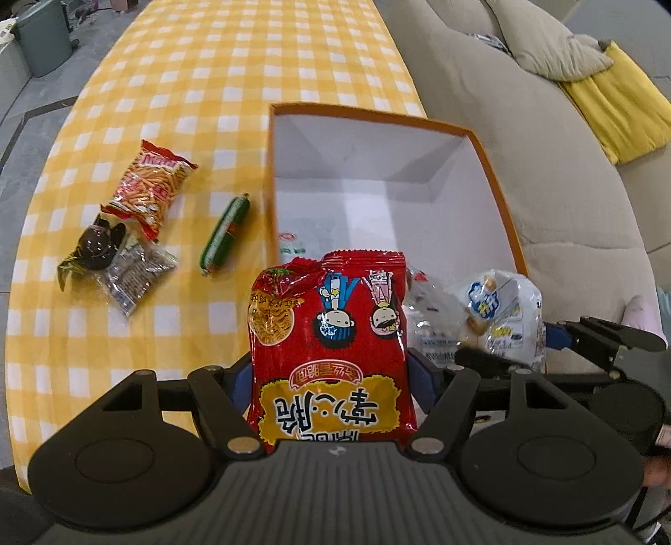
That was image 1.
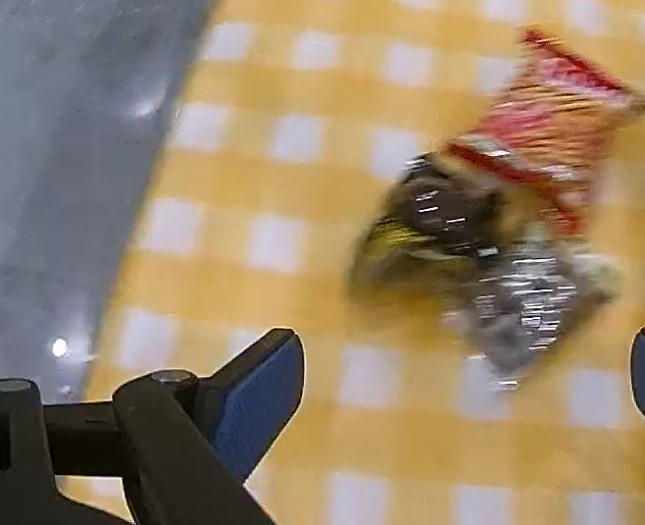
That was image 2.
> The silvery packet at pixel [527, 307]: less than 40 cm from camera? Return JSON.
{"value": true}
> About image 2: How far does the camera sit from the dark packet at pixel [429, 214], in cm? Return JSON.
{"value_cm": 35}
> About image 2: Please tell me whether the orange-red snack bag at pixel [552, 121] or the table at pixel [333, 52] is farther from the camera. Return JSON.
{"value": "table"}
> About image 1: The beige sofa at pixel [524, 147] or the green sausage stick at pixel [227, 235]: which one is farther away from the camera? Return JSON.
{"value": "beige sofa"}
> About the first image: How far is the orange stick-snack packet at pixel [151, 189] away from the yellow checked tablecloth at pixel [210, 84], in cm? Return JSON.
{"value_cm": 22}
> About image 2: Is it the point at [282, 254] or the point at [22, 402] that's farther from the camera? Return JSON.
{"value": "point at [282, 254]"}
